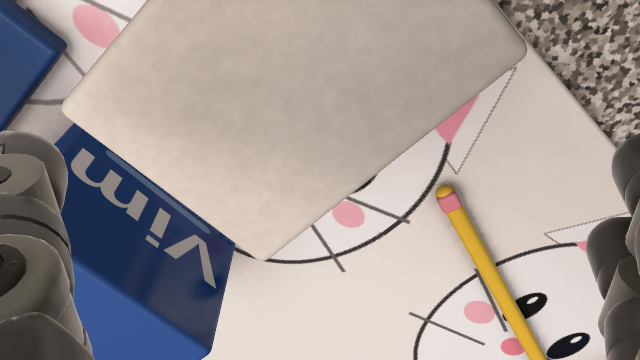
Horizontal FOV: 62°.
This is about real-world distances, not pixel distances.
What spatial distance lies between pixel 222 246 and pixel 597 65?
0.277 metres

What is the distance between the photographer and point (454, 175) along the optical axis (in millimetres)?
393

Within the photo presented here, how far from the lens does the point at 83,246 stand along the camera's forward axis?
0.268 m

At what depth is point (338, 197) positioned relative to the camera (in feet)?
0.817

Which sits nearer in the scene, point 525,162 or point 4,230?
point 4,230

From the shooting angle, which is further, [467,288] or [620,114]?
[467,288]

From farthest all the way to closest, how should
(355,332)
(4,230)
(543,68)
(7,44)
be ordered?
(355,332) → (543,68) → (7,44) → (4,230)

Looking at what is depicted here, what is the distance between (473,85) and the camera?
0.719 feet

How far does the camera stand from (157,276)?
295mm

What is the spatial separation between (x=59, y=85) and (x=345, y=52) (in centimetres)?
23.6

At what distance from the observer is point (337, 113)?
0.743 feet

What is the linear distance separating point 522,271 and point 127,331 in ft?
1.020

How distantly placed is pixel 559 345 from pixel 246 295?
0.286 metres

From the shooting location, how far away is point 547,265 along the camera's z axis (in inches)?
17.24

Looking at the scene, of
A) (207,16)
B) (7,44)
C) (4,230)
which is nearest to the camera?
(4,230)

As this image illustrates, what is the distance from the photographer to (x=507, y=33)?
208mm

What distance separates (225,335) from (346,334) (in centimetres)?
10.9

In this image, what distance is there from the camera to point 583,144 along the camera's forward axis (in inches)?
14.92

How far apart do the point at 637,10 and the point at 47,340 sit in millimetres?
374

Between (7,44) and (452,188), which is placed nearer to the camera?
(7,44)

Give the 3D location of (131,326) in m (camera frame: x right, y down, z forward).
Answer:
(-0.099, 0.077, 0.282)

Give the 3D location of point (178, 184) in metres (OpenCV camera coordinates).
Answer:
(-0.065, 0.002, 0.246)

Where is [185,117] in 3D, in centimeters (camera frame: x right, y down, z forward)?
(-5.7, -2.7, 22.8)
